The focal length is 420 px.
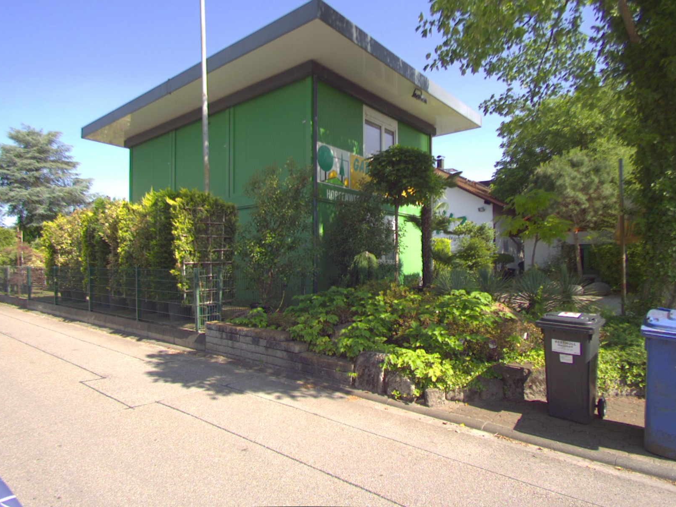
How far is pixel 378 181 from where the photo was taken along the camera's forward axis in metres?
10.1

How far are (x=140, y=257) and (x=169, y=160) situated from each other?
5.81 meters

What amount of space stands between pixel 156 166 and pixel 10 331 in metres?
6.89

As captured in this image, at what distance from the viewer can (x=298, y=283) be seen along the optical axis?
8887 millimetres

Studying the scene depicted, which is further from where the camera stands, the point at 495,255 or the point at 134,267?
the point at 495,255

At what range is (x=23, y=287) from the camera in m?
13.4

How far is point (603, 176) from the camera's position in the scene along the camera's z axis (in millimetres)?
16993

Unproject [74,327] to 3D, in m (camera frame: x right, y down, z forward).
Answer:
(-6.25, 1.71, 9.57)

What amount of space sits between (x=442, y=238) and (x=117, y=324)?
352 inches

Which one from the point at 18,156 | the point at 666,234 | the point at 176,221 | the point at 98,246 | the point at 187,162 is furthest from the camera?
the point at 18,156

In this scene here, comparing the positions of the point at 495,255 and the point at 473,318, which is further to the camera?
the point at 495,255

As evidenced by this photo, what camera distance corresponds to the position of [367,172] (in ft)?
33.0

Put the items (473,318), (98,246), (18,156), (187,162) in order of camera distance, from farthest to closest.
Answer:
(18,156)
(187,162)
(98,246)
(473,318)

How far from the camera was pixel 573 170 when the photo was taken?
17348 millimetres

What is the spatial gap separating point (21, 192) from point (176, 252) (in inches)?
1922

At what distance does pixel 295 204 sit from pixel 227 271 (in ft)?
6.12

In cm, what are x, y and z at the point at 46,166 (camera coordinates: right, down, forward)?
(-3461, -1003, 4772)

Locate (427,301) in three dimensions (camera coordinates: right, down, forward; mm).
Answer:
(1310, 693, 6328)

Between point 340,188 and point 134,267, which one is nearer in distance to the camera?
point 134,267

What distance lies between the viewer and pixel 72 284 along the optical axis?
1175 cm

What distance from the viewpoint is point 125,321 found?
28.5 feet

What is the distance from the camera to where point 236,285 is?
27.5ft

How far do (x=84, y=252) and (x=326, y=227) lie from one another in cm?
675
